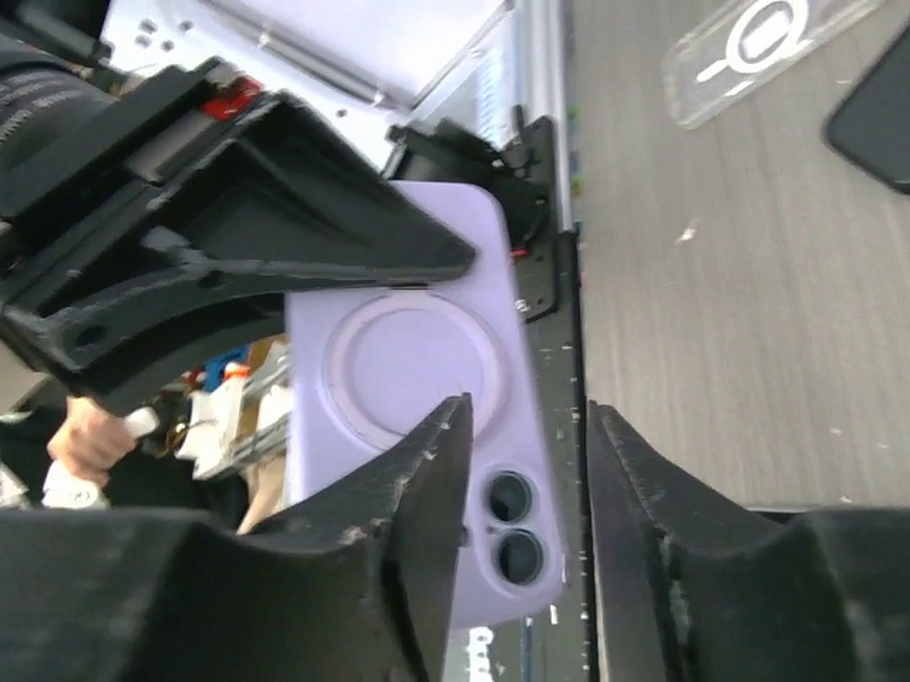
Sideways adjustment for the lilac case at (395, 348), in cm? Something like 4.2 centimeters left.
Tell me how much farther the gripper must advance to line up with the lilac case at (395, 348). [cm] It's 3.8 centimeters.
